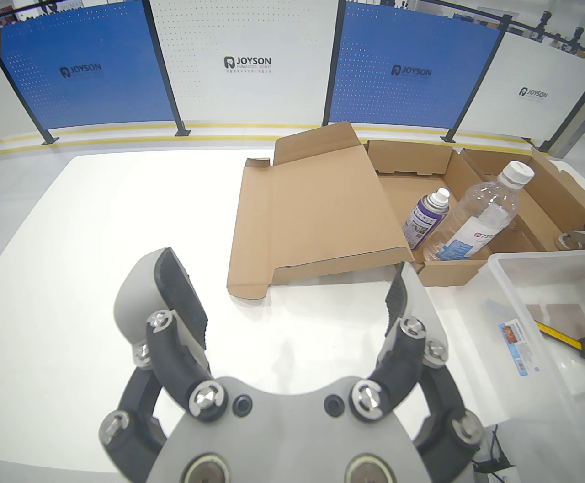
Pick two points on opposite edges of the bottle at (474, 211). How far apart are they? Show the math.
Actual size ≈ 6.4 cm
Edge pixels: (461, 200), (499, 231)
Size in pixels = sqrt((499 - 461)^2 + (231 - 200)^2) = 49 px
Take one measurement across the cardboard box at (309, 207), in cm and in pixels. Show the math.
Actual size ≈ 26.7 cm
Edge pixels: (235, 226), (382, 189)
Size in pixels = sqrt((382 - 235)^2 + (226 - 189)^2) = 152 px
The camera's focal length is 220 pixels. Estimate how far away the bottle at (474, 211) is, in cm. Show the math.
Distance from the camera = focal length * actual size / size in pixels = 220 * 6.4 / 49 = 28.7 cm
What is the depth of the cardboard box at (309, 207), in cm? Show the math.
Distance from the camera = focal length * actual size / size in pixels = 220 * 26.7 / 152 = 38.6 cm
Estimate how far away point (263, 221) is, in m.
0.401
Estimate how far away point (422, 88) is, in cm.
194.4
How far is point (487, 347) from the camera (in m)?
0.271
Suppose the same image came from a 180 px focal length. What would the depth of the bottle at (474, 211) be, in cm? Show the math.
Distance from the camera = focal length * actual size / size in pixels = 180 * 6.4 / 49 = 23.5 cm
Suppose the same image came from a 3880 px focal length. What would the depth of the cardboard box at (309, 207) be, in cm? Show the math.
Distance from the camera = focal length * actual size / size in pixels = 3880 * 26.7 / 152 = 681.6 cm
